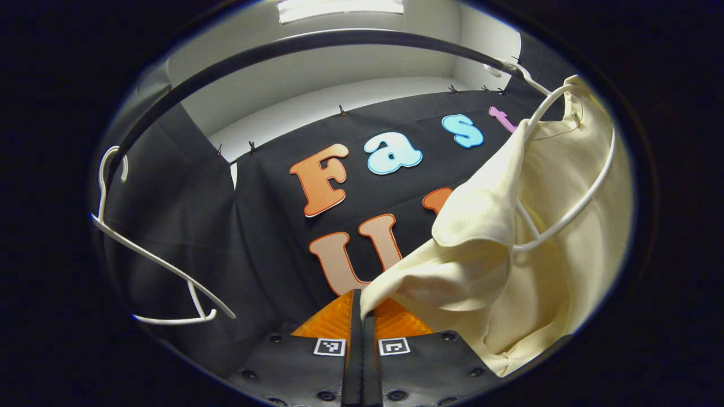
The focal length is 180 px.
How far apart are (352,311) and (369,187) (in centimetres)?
61.3

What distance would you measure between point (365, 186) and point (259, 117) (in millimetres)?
1375

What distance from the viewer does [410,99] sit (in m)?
0.869

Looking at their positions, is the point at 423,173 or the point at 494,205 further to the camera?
the point at 423,173

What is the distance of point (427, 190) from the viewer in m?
0.626

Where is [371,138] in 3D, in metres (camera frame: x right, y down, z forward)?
(0.045, -0.349, 0.783)

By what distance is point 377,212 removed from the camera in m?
0.647

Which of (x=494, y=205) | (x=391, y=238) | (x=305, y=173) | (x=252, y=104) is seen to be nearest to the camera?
(x=494, y=205)

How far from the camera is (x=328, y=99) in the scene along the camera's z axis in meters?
1.405

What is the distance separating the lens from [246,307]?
45.9 centimetres

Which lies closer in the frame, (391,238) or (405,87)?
(391,238)

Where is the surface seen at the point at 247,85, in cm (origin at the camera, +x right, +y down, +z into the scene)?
(-102.4, -121.1, 101.7)

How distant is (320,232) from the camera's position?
0.667m

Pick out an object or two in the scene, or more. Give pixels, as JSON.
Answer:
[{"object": "cream shirt", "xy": [497, 249]}]

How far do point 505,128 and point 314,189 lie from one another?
106.1 centimetres

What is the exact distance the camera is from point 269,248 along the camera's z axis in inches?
26.34

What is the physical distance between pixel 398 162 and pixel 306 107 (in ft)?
3.888

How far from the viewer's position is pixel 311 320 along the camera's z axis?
0.084 metres
